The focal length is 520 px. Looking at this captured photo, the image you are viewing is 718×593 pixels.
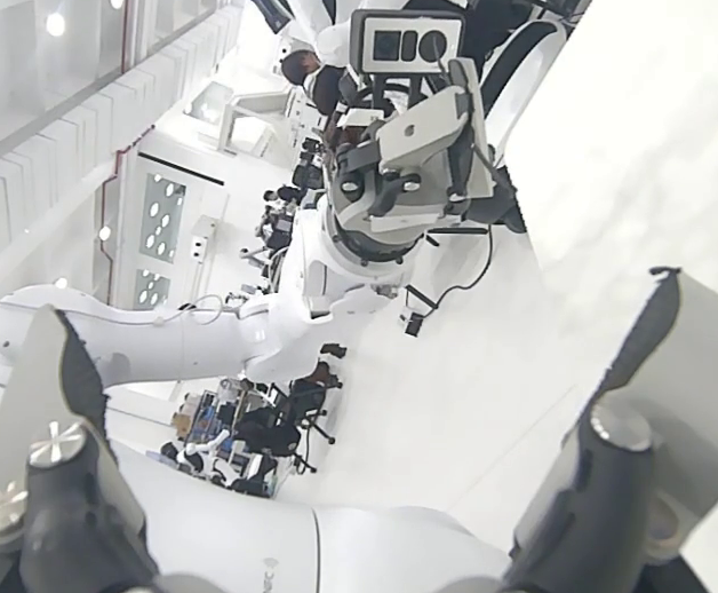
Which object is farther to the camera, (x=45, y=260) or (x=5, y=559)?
(x=45, y=260)

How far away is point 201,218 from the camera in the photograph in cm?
548.6

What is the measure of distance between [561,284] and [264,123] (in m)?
5.309

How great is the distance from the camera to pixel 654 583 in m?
0.080

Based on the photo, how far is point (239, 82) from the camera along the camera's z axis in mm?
5545

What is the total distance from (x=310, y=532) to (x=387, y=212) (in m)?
0.326

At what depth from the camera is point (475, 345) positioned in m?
2.485

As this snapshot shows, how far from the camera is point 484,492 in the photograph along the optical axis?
2.049m

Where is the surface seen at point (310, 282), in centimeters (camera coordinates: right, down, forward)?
(-4.0, -1.3, 42.5)

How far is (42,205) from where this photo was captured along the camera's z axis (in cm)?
446.0

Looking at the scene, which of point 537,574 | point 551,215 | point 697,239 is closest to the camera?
point 537,574

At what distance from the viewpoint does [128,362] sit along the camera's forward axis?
0.613 meters

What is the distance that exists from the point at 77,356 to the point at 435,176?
0.201 meters

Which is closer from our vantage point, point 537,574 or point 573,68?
point 537,574

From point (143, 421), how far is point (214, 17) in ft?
14.065

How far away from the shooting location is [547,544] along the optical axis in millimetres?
72

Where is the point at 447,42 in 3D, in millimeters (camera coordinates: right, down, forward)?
(54, -155, 300)

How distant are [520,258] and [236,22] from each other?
16.504ft

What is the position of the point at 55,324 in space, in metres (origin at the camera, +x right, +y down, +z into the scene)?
(-0.055, 0.005, 0.094)

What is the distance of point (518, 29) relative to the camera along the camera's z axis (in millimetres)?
1786

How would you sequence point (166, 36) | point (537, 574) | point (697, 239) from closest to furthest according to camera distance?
point (537, 574) < point (697, 239) < point (166, 36)

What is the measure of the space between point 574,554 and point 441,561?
435 mm

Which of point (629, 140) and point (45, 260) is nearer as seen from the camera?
point (629, 140)
